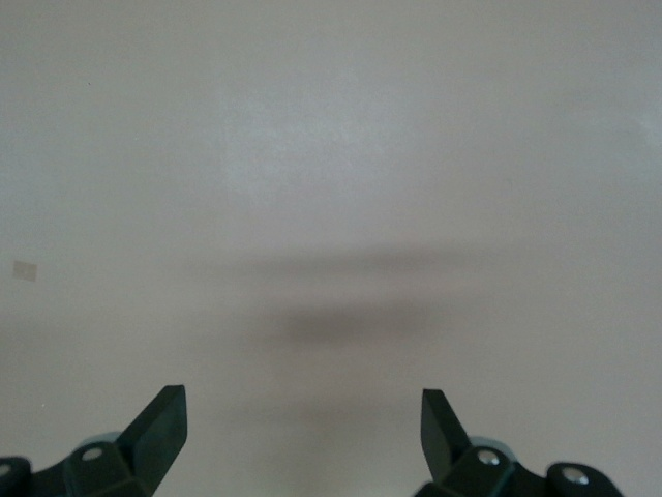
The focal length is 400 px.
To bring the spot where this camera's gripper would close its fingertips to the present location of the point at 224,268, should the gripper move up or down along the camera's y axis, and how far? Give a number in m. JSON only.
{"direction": "up", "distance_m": 0.035}

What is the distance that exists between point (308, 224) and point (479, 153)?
23.9 cm

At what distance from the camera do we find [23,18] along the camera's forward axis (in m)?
0.49

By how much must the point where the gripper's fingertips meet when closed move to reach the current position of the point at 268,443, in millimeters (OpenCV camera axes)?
(-82, 216, 403)

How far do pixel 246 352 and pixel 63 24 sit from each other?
0.47 meters

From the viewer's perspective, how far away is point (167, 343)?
21.48 inches

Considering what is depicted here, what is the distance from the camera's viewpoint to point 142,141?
1.672 feet

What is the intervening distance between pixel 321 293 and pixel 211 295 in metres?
0.15

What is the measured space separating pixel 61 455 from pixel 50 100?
19.12 inches

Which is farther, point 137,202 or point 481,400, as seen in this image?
point 481,400

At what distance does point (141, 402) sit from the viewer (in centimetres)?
55.6

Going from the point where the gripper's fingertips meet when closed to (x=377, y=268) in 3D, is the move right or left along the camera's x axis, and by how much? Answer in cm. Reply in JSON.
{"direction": "right", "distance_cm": 6.9}

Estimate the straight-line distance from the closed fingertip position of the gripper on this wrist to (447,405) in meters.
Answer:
0.06

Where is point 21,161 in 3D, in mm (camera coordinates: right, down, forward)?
(-403, -115, 511)

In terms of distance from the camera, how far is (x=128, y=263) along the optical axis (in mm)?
530

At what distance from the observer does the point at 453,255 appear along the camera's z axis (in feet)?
1.75

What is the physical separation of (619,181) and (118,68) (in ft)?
2.17

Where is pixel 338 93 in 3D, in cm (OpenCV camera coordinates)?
(0.6, -19.7, 50.5)

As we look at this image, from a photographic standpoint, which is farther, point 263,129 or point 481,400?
point 481,400

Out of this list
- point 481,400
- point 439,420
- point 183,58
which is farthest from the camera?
point 481,400

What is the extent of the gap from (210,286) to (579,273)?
0.50 m

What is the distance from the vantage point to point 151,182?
1.695 feet

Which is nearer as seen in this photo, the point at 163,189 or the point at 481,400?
the point at 163,189

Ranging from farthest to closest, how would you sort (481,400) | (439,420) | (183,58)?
(481,400) → (183,58) → (439,420)

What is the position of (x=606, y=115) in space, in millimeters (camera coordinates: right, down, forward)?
(352, -174, 511)

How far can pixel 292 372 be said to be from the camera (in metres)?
0.55

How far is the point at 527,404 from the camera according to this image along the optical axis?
56.3 cm
